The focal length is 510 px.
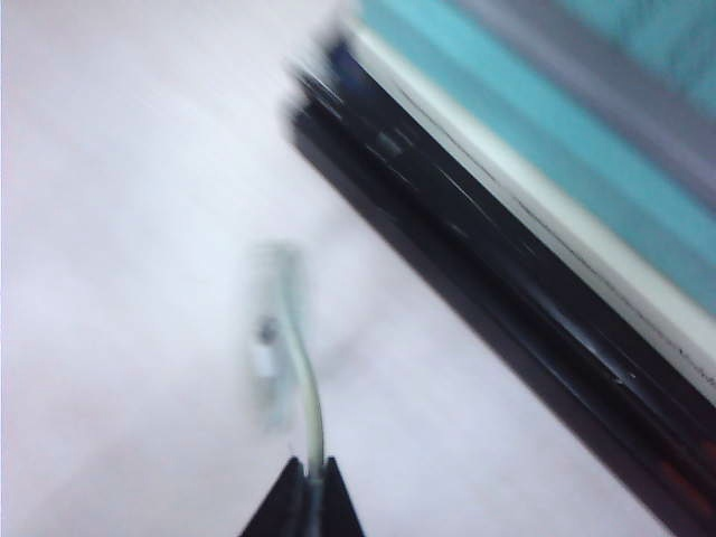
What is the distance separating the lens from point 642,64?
0.156 meters

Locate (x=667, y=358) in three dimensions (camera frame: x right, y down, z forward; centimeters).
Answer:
(11.1, 3.4, 18.7)

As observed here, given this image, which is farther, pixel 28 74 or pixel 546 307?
pixel 28 74

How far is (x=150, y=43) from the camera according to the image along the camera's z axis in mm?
294

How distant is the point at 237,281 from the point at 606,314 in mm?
169

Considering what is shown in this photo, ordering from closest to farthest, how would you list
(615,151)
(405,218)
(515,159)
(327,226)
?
(615,151) → (515,159) → (405,218) → (327,226)

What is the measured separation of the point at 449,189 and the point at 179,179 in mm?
148

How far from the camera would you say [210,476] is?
0.237 metres

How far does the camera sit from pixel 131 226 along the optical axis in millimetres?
269

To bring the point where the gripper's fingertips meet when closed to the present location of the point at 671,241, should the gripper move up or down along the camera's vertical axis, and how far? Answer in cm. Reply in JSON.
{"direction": "up", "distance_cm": 4.5}

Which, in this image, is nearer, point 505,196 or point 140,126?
point 505,196

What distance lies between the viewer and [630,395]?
193 millimetres

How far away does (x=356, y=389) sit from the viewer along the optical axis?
241mm

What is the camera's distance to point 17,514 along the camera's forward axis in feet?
0.786

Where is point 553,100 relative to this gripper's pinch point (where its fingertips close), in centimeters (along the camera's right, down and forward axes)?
(6.9, -9.0, 6.8)

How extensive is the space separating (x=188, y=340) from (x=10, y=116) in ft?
0.563

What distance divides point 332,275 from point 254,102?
108 mm

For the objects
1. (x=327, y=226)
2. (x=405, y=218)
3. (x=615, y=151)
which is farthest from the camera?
(x=327, y=226)

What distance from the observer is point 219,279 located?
25.8 centimetres

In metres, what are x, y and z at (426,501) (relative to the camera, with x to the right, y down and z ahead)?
(0.028, 0.104, 0.227)

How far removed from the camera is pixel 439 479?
9.01 inches

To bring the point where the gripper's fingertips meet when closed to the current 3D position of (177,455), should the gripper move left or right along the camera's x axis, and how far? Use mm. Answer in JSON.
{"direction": "left", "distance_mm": 79}

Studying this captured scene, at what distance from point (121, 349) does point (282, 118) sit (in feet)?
0.477

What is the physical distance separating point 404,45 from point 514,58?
44mm

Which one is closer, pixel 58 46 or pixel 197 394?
pixel 197 394

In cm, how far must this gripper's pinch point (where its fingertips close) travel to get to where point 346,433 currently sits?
14.6

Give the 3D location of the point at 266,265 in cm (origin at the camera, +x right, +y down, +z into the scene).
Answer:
(-5.0, -0.1, 25.8)
